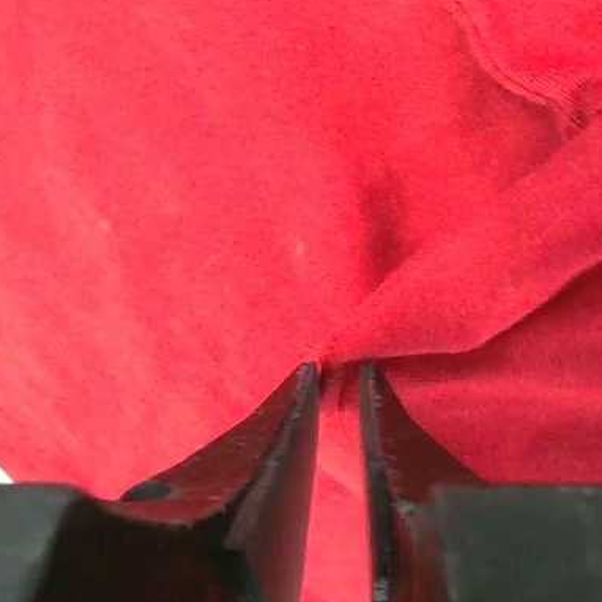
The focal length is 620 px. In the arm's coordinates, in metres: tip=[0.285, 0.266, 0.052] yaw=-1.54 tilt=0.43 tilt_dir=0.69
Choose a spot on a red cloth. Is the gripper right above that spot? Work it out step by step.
Red cloth: at (163, 166)
Going straight down, the gripper lands at: (355, 342)
Error right in the image ≈ -0.062 m
Error up in the image ≈ 0.036 m
Image right, in the arm's axes = (cos(yaw), sin(yaw)) = (cos(-1.54), sin(-1.54)) = (0.031, -1.000)
Image up, in the arm's axes = (-sin(yaw), cos(yaw)) = (1.000, 0.031)
Move = error right · image right + error up · image up = -0.062 · (0.031, -1.000) + 0.036 · (1.000, 0.031) = (0.034, 0.063) m
Target = tip + move = (0.285, 0.266) + (0.034, 0.063) = (0.319, 0.329) m
Length of the move = √(0.034² + 0.063²) = 0.072 m
Lined up (within 0.02 m)? 0.072 ≥ 0.02, so no
